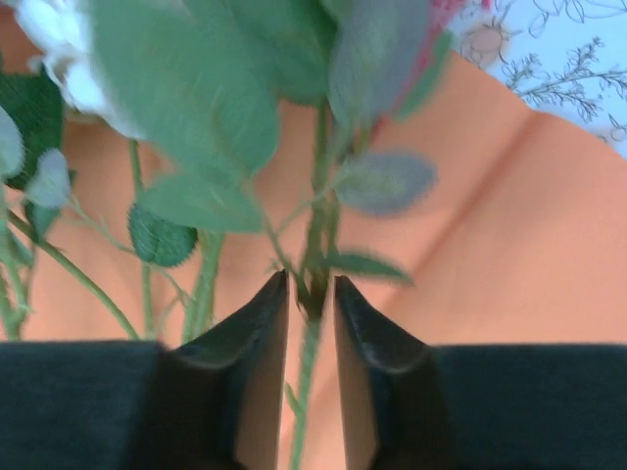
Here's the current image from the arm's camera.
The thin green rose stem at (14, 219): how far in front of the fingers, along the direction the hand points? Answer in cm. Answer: 2.2
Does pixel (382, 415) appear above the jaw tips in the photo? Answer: nope
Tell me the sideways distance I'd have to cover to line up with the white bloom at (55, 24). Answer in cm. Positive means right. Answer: -9.5
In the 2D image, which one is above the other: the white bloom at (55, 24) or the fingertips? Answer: the white bloom at (55, 24)
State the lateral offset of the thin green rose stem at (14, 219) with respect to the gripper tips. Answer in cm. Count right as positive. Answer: -12.1
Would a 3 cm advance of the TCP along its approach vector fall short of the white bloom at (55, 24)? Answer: yep
